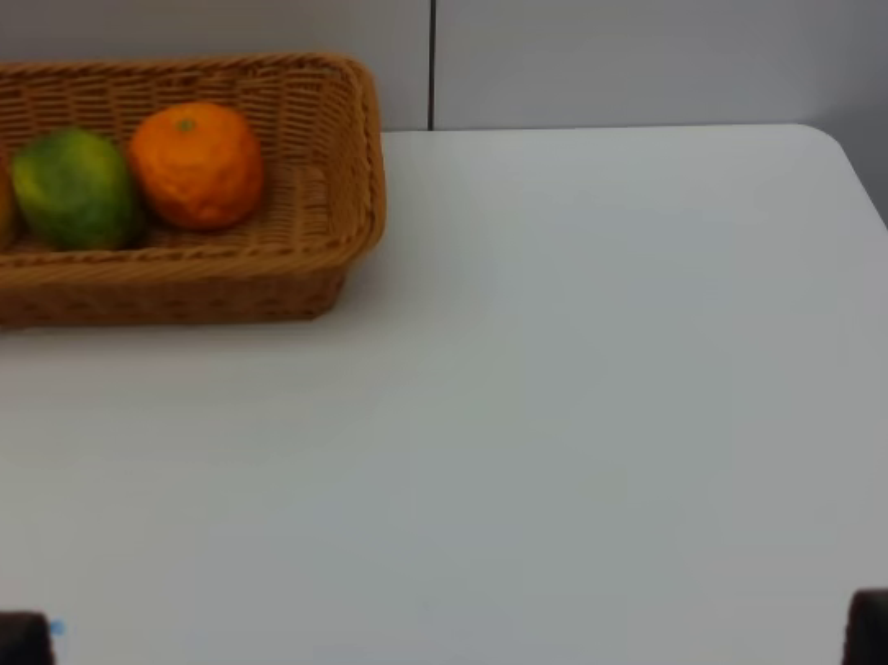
I'm curious, is the fruit at (194,151) wider than 2in?
yes
On the screen, to get to the orange-tan basket at (277,266), which vertical direction does the fruit at (194,151) need to take?
down
